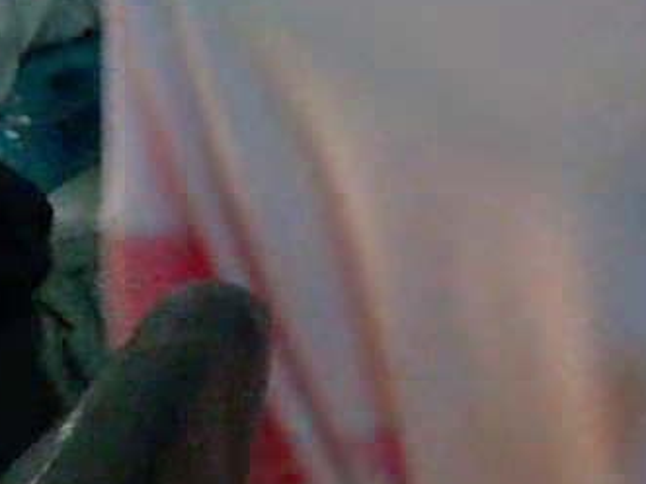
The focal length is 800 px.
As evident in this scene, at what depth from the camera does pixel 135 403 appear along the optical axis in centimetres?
7.1

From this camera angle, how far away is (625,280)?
12.7 centimetres

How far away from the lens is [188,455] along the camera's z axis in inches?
2.78

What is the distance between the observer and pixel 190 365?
0.255ft

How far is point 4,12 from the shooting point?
98.9 centimetres

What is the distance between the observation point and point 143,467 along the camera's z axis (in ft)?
0.21

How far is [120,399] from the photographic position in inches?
2.84
